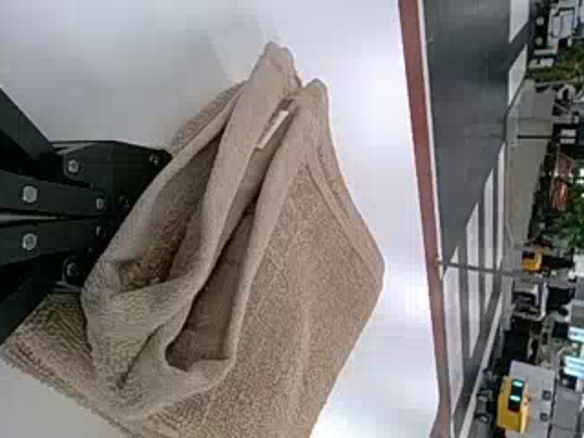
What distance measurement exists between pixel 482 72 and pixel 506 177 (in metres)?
2.391

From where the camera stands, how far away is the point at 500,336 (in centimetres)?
747.8

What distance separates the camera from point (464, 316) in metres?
4.694

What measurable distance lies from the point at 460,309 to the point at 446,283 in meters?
0.836

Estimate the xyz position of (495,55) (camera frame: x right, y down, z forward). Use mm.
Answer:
(2546, -2050, 4714)

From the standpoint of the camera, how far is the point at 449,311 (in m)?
4.093

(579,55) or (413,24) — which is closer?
(413,24)

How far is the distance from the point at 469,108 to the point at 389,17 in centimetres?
411.8

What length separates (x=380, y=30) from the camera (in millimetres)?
370

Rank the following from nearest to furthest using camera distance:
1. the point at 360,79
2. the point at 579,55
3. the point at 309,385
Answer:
the point at 309,385 → the point at 360,79 → the point at 579,55

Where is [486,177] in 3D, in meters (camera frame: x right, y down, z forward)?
(2.527, -0.535, 4.931)

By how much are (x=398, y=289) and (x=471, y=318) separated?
5227 mm

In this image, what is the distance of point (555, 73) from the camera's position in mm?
6995

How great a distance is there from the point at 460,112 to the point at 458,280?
1.842 meters

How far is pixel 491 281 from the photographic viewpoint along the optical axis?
6040 mm

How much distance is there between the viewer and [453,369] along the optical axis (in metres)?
4.545

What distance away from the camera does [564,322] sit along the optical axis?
8446 mm

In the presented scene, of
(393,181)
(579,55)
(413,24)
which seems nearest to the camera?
(393,181)

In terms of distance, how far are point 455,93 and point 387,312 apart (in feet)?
11.683

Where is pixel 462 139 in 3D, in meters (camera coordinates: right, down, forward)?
(1.736, -0.809, 3.878)

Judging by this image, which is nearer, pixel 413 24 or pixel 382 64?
pixel 382 64

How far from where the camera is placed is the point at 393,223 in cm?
44.7
